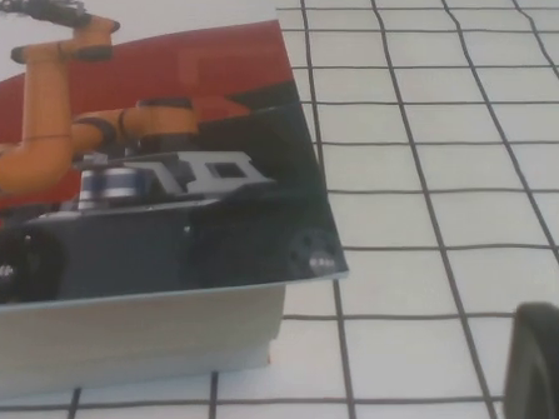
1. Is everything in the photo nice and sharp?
No, the image is rather soft, and the dark object at the lower right is especially blurry.
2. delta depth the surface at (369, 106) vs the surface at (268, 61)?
8.6 cm
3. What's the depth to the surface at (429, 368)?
27.7 cm
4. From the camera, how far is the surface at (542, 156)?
38.1 cm
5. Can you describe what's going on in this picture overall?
A thick, pale-edged stack that looks like a book or a pile of paper sits on a white surface marked with a dark grid. Its top shows a picture of an orange robot arm and a dark machine against a red background. A blurry dark object pokes in at the lower right edge.
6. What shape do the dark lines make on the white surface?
They cross to form a grid of four-sided cells.
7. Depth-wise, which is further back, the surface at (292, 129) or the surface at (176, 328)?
the surface at (292, 129)
